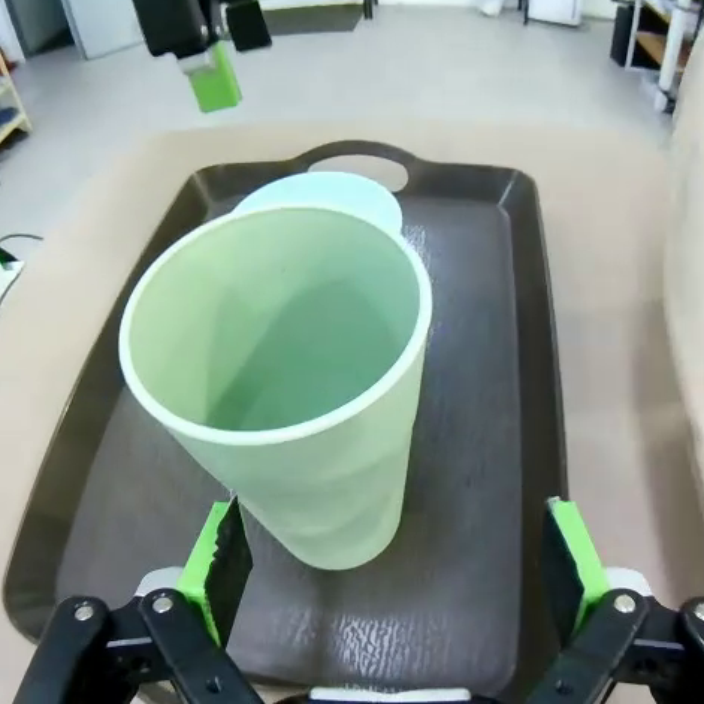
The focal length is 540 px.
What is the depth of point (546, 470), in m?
0.257
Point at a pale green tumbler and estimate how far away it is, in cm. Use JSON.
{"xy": [275, 329], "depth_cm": 20.4}
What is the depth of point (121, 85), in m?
2.699
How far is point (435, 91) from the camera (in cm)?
225.7
